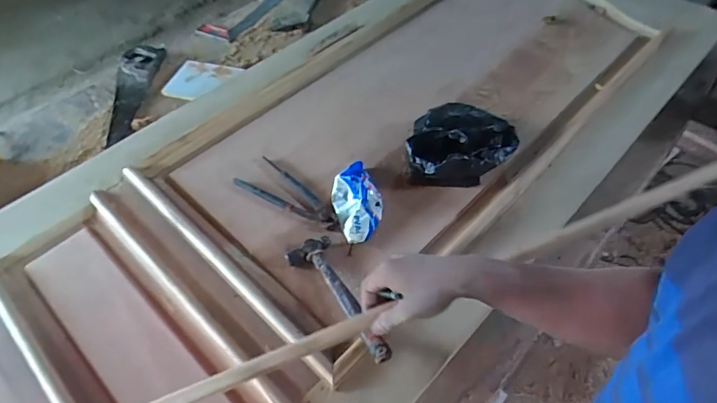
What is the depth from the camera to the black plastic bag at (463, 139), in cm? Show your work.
Edge pixels: (406, 144), (519, 144)
Actual span parallel to the image plane ≈ 21.2 cm
Span in the image = 519 - 406 = 113 px
Focal length ≈ 460 px
Distance from the camera = focal length × actual span / span in the image = 460 × 21.2 / 113 = 86.3 cm
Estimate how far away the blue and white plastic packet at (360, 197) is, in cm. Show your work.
Edge pixels: (341, 171), (372, 235)
Actual span parallel to the image plane ≈ 12.6 cm
Span in the image = √((372 - 341)² + (235 - 171)²) = 71 px
Distance from the camera = focal length × actual span / span in the image = 460 × 12.6 / 71 = 81.6 cm
